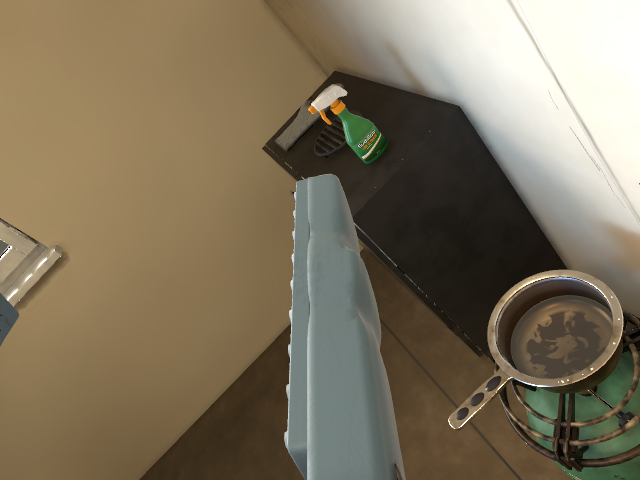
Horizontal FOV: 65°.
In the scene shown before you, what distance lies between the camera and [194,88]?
1903mm

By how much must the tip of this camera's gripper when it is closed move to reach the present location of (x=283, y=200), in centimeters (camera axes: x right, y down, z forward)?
(-15.9, -16.9, 209.0)

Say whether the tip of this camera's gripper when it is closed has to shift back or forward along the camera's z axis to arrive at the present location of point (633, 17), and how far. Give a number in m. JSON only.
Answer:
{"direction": "forward", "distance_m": 0.456}

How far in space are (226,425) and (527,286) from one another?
1.745m

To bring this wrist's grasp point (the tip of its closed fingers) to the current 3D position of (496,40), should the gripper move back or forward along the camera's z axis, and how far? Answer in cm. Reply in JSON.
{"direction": "forward", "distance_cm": 72.5}

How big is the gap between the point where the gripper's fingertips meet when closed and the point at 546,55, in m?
0.794

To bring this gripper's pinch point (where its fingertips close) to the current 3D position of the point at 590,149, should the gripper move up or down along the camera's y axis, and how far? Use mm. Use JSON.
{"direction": "up", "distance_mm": 158}

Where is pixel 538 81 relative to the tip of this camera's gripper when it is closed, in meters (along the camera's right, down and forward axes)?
(0.381, -0.267, 0.726)

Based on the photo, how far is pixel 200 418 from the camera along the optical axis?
2.528m

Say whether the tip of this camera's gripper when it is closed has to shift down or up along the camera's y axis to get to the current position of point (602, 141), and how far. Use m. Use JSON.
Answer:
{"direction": "up", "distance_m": 0.162}

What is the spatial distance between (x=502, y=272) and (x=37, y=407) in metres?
2.020

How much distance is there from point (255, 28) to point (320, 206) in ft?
6.446

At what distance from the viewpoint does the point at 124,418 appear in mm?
2378

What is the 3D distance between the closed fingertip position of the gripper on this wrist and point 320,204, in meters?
0.020

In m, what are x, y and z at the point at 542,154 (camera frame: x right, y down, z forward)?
(0.482, -0.185, 1.082)

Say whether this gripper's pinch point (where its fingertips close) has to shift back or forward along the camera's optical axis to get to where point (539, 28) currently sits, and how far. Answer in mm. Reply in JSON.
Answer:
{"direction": "forward", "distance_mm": 609}

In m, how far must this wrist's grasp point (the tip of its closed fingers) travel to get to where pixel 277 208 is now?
2.107

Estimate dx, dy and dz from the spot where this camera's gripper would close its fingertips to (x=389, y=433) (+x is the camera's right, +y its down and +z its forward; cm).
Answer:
(1.4, 3.5, -6.4)

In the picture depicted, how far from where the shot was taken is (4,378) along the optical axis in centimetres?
208.5

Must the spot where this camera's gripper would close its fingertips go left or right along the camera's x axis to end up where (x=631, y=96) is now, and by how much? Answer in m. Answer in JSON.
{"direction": "right", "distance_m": 0.446}
